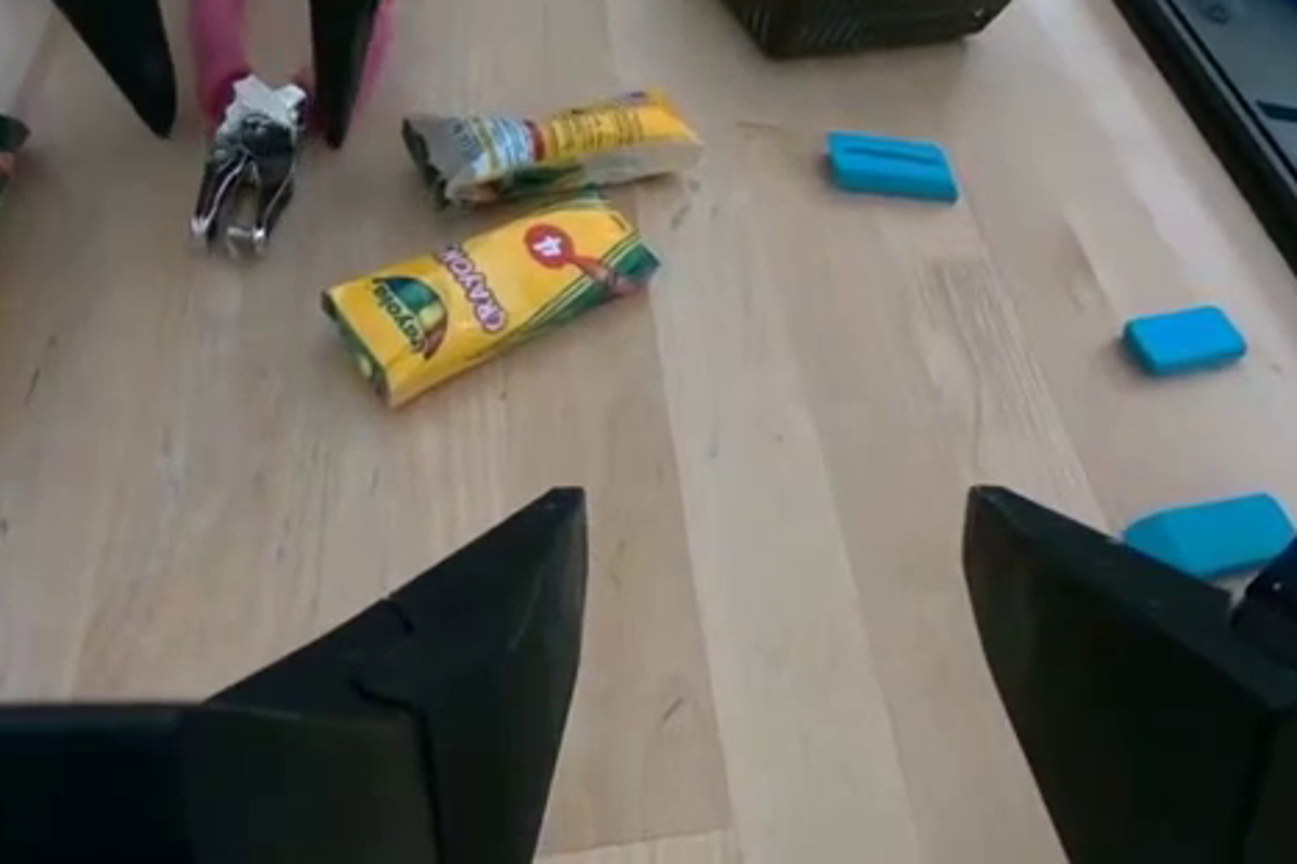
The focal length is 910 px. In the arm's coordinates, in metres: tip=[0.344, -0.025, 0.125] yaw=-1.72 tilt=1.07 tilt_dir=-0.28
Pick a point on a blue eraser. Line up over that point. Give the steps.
Blue eraser: at (895, 168)
Where the gripper would land: (609, 800)
Error right in the picture ≈ 0.096 m
Error up in the picture ≈ 0.230 m
Picture right, in the arm's axes = (cos(yaw), sin(yaw)) = (cos(-1.72), sin(-1.72)) = (-0.149, -0.989)
Picture up, in the arm's axes = (-sin(yaw), cos(yaw)) = (0.989, -0.149)
Move = error right × picture right + error up × picture up = 0.096 × (-0.149, -0.989) + 0.230 × (0.989, -0.149) = (0.213, -0.129) m
Goal = tip + move = (0.344, -0.025) + (0.213, -0.129) = (0.557, -0.154) m
Distance to move = √(0.213² + (-0.129)²) = 0.249 m
Already lined up (within 0.02 m)? 0.249 ≥ 0.02, so no
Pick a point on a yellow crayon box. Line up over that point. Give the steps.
Yellow crayon box: at (426, 318)
Where the gripper would land: (609, 800)
Error right in the picture ≈ -0.060 m
Error up in the picture ≈ 0.110 m
Picture right, in the arm's axes = (cos(yaw), sin(yaw)) = (cos(-1.72), sin(-1.72)) = (-0.149, -0.989)
Picture up, in the arm's axes = (-sin(yaw), cos(yaw)) = (0.989, -0.149)
Move = error right × picture right + error up × picture up = -0.060 × (-0.149, -0.989) + 0.110 × (0.989, -0.149) = (0.118, 0.043) m
Goal = tip + move = (0.344, -0.025) + (0.118, 0.043) = (0.462, 0.018) m
Distance to move = √(0.118² + 0.043²) = 0.126 m
Already lined up (within 0.02 m)? 0.126 ≥ 0.02, so no
